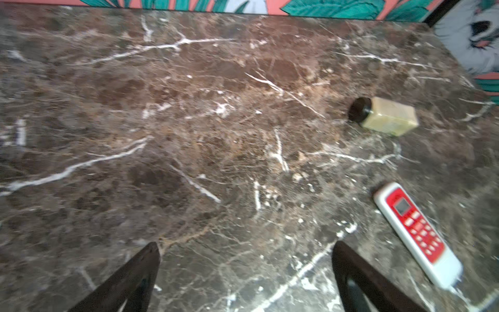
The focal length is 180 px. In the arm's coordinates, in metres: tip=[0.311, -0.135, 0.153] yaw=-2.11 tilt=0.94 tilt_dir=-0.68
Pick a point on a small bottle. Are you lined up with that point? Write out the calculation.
Small bottle: at (382, 115)
Where the gripper would land if lowered straight down: (221, 247)
Gap right in the image ≈ 0.265 m
Gap up in the image ≈ 0.188 m
Image right, in the arm's axes = (cos(yaw), sin(yaw)) = (cos(-2.11), sin(-2.11)) = (-0.513, -0.858)
Image up, in the arm's axes = (-sin(yaw), cos(yaw)) = (0.858, -0.513)
Move = gap right · image right + gap up · image up = 0.265 · (-0.513, -0.858) + 0.188 · (0.858, -0.513) = (0.025, -0.324) m
Target = tip + move = (0.311, -0.135) + (0.025, -0.324) = (0.336, -0.459) m
Length of the move = √(0.025² + (-0.324)²) = 0.325 m
Lined up (within 0.02 m)? 0.325 ≥ 0.02, so no
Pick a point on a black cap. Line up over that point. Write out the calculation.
Black cap: at (359, 112)
Where the gripper would land if lowered straight down: (221, 247)
Gap right in the image ≈ 0.235 m
Gap up in the image ≈ 0.200 m
Image right, in the arm's axes = (cos(yaw), sin(yaw)) = (cos(-2.11), sin(-2.11)) = (-0.513, -0.858)
Image up, in the arm's axes = (-sin(yaw), cos(yaw)) = (0.858, -0.513)
Move = gap right · image right + gap up · image up = 0.235 · (-0.513, -0.858) + 0.200 · (0.858, -0.513) = (0.051, -0.304) m
Target = tip + move = (0.311, -0.135) + (0.051, -0.304) = (0.362, -0.439) m
Length of the move = √(0.051² + (-0.304)²) = 0.308 m
Lined up before the move (within 0.02 m)? 0.308 ≥ 0.02, so no
